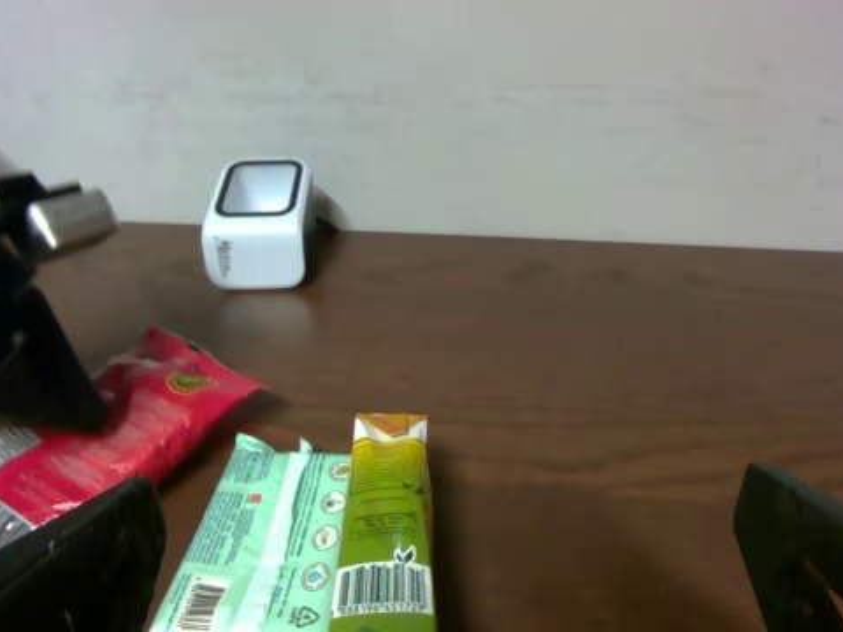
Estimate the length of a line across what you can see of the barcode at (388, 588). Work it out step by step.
Actual size ≈ 3.5 cm
Edges: (337, 591), (431, 587)
Size in pixels = √((431 − 337)² + (591 − 587)²) = 94 px
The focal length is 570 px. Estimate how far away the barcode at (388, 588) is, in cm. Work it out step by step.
Depth = focal length × actual size / size in pixels = 570 × 3.5 / 94 = 21.2 cm
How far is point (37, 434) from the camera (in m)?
0.297
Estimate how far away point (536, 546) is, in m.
0.284
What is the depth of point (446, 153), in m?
0.576
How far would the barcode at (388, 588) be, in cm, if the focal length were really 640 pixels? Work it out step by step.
Depth = focal length × actual size / size in pixels = 640 × 3.5 / 94 = 23.8 cm
